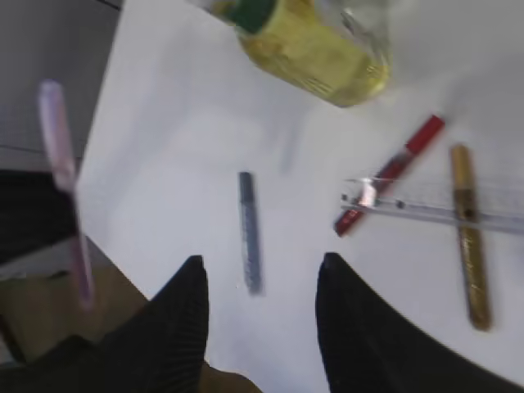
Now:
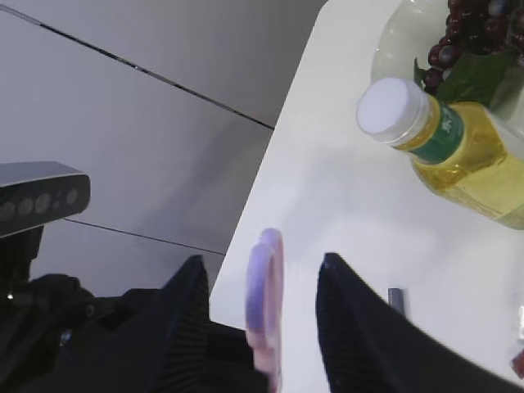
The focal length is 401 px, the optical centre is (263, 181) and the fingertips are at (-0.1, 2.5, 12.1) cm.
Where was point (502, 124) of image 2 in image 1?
out of view
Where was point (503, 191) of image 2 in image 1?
[324, 65]
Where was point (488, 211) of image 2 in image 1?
[315, 89]
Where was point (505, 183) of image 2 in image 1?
[324, 56]
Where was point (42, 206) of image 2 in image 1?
out of view
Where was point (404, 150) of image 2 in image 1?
[220, 16]
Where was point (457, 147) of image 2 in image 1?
[272, 13]
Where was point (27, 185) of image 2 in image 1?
out of view
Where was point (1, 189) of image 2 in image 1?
out of view
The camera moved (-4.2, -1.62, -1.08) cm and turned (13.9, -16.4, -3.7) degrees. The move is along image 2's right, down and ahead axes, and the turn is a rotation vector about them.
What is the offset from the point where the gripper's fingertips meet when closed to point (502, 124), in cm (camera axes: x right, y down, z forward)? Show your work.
Same point in image 1: out of view, so can't triangulate
Depth ≈ 28.3 cm
Right of the camera ≈ 16.6 cm
Down from the camera ≈ -4.0 cm
From the fingertips = (right, down, depth) − fingertips = (16.6, -4.0, 28.3) − (-0.1, 2.5, 12.1) = (16.7, -6.5, 16.2) cm
Would closing now pinch that exact spot? no
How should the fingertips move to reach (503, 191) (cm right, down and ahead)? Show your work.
Same point in image 1: (324, 65)
Lens distortion: small
Without the rotation = (324, 65) rotated by (-13.9, 16.4, 3.7) degrees = (451, 168)
Parallax in x = 451 − 503 = -52 px
Pixels from centre = 451 − 263 = 188 px
Depth = (focal length × move right − pixels from centre × move ahead) ÷ parallax = (401 × (-4.2) − 188 × (-1.08)) ÷ (-52) = (-1684.2 − (-203.04)) ÷ (-52) = -1481.16 ÷ (-52) = 28.5 cm
Right of the camera ≈ 16.8 cm
Down from the camera ≈ 0.7 cm
From the fingertips = (right, down, depth) − fingertips = (16.8, 0.7, 28.5) − (-0.1, 2.5, 12.1) = (16.9, -1.8, 16.4) cm
Would closing now pinch that exact spot? no
